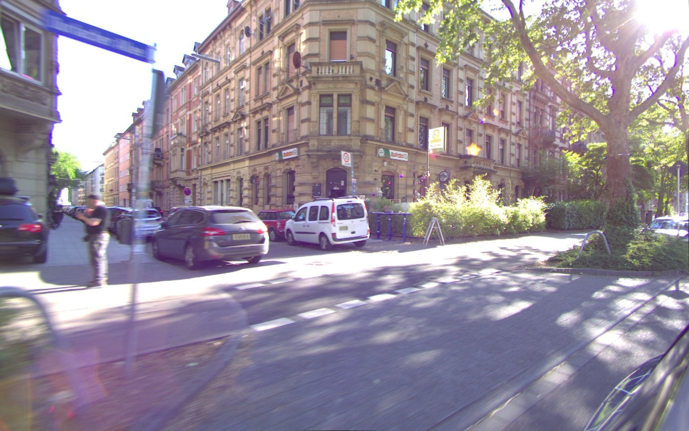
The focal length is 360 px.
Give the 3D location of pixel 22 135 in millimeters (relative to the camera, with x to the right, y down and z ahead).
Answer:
(-10795, -2497, 12123)

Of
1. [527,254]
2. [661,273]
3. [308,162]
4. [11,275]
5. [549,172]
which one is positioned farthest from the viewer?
[549,172]

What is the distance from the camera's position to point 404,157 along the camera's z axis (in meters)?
21.9

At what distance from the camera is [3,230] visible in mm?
7240

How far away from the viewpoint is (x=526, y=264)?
957 centimetres

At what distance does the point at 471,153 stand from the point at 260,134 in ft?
49.1

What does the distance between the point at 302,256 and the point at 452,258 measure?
4.35 m

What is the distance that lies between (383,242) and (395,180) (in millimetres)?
8599

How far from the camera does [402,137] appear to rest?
22.3 m

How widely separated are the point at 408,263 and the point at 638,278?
5.02m

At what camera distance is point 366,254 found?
1061 centimetres

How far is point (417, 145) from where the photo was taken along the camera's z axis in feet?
75.9

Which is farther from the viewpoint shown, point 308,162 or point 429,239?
point 308,162

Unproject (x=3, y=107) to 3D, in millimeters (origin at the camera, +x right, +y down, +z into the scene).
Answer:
(-10209, -3019, 10797)

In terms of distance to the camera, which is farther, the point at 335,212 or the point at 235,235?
the point at 335,212

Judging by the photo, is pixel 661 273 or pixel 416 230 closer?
pixel 661 273

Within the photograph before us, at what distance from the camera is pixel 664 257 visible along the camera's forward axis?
893cm

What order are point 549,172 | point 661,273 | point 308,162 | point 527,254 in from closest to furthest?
point 661,273 → point 527,254 → point 308,162 → point 549,172

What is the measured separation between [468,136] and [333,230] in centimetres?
1907

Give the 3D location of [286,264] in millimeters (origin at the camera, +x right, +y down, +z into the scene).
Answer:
(-1255, 1199, 8393)

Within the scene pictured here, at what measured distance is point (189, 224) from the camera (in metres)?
8.54

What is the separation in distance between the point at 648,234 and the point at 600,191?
23.0 metres

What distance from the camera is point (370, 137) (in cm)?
1985
